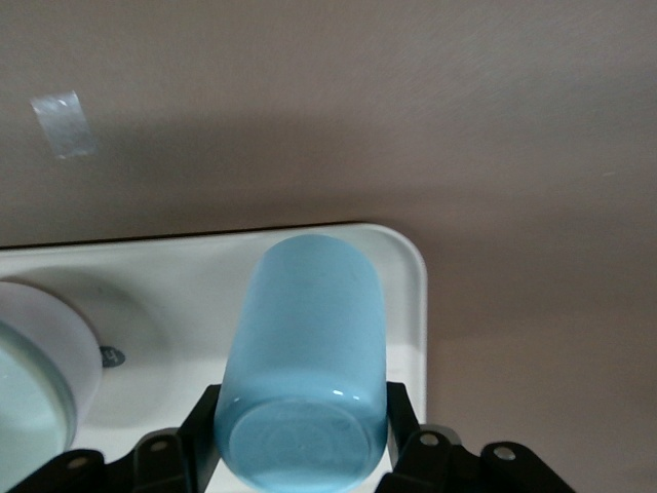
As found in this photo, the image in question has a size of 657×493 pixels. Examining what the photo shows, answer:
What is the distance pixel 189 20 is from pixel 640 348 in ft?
1.075

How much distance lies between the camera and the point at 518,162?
0.215 m

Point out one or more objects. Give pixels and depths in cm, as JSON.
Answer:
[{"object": "beige tray", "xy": [154, 272], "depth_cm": 23.3}, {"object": "white cup", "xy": [41, 349], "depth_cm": 19.7}, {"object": "light blue cup", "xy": [303, 349], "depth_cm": 12.4}]

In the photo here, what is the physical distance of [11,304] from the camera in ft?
0.675

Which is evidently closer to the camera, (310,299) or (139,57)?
(310,299)

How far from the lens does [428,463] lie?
0.102m

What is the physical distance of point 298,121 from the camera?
0.207 metres

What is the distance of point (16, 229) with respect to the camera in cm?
22.6

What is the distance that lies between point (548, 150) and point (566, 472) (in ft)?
0.789

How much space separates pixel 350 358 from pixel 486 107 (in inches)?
6.02

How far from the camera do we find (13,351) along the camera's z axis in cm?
18.6

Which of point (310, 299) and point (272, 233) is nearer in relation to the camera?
point (310, 299)

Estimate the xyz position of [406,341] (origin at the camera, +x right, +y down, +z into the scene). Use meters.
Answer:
(0.047, 0.057, 0.250)

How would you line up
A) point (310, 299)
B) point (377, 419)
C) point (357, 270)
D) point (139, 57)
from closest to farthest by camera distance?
point (377, 419)
point (310, 299)
point (357, 270)
point (139, 57)

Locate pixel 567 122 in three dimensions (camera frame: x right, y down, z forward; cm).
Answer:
(12.4, -6.7, 20.8)

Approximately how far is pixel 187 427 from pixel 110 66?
17.7 cm

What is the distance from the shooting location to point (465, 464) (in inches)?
4.26

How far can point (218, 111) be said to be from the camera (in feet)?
0.672
